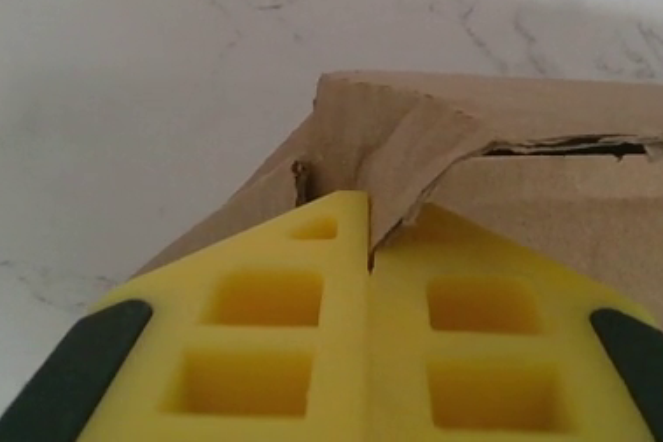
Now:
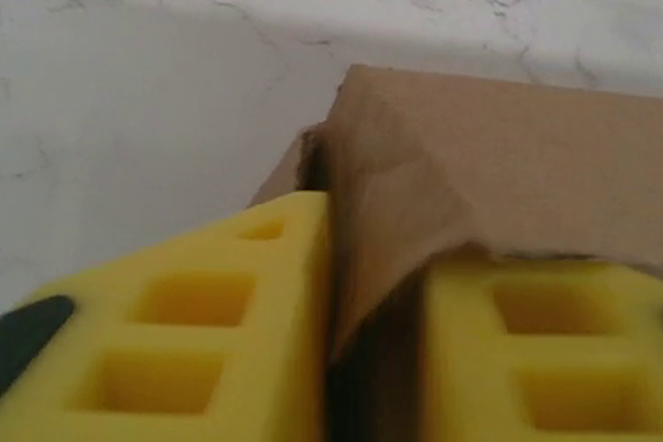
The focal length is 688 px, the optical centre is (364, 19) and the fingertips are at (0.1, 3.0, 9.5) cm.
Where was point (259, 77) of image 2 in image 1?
[211, 45]
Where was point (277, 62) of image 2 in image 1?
[228, 27]
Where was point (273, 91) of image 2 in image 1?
[226, 59]
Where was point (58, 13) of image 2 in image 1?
out of view
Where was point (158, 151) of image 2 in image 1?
[111, 124]
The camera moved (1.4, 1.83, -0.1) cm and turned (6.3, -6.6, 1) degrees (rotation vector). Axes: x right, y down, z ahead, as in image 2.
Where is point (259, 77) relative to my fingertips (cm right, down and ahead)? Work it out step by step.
Same point in image 1: (211, 45)
Lens distortion: small
With the camera's turn undone = (211, 45) rotated by (-6.3, 6.6, -1) degrees = (293, 122)
Disparity in y = 122 - 77 = 45 px
Pixels from centre = 122 - 19 = 103 px
Depth = (focal length × move down - pixels from centre × move ahead) / disparity = (688 × 1.83 - 103 × (-0.1)) / 45 = (1259.04 - (-10.3)) / 45 = 1269.34 / 45 = 28.2 cm
Right of the camera = (x - centre x) × depth / focal length = (259 - 364) × 28.2 / 688 = -4.3 cm
Down from the camera = (y - centre y) × depth / focal length = (77 - 19) × 28.2 / 688 = 2.4 cm
Offset = (right, down, depth) - fingertips = (-4.3, 2.4, 28.2) - (0.1, 3.0, 9.5) = (-4.4, -0.6, 18.7) cm
Would the fingertips close on that exact spot? no
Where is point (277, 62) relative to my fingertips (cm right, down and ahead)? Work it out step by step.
Same point in image 1: (228, 27)
Lens distortion: small
With the camera's turn undone = (228, 27) rotated by (-6.3, 6.6, -1) degrees = (309, 104)
Disparity in y = 104 - 62 = 42 px
Pixels from centre = 104 - 19 = 85 px
Depth = (focal length × move down - pixels from centre × move ahead) / disparity = (688 × 1.83 - 85 × (-0.1)) / 42 = (1259.04 - (-8.5)) / 42 = 1267.54 / 42 = 30.2 cm
Right of the camera = (x - centre x) × depth / focal length = (277 - 364) × 30.2 / 688 = -3.8 cm
Down from the camera = (y - centre y) × depth / focal length = (62 - 19) × 30.2 / 688 = 1.9 cm
Offset = (right, down, depth) - fingertips = (-3.8, 1.9, 30.2) - (0.1, 3.0, 9.5) = (-3.9, -1.1, 20.7) cm
Would the fingertips close on that exact spot? no
